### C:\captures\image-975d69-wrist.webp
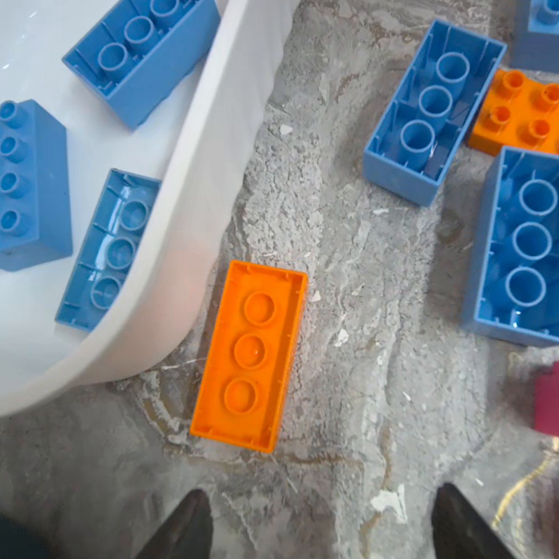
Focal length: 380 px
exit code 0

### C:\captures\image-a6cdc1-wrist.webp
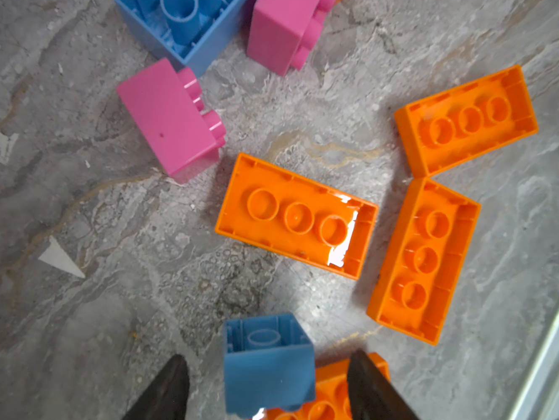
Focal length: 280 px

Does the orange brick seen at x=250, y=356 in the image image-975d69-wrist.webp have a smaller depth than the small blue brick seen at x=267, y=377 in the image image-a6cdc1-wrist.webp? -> No
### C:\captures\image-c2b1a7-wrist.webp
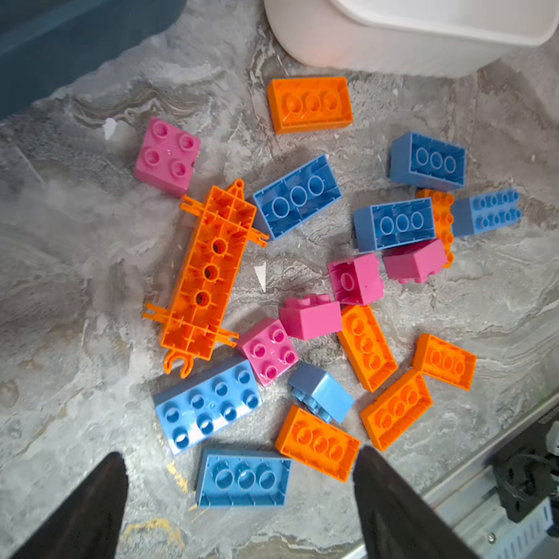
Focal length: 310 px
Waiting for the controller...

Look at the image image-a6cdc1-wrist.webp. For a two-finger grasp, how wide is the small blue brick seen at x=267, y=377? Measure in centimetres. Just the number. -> 3.1
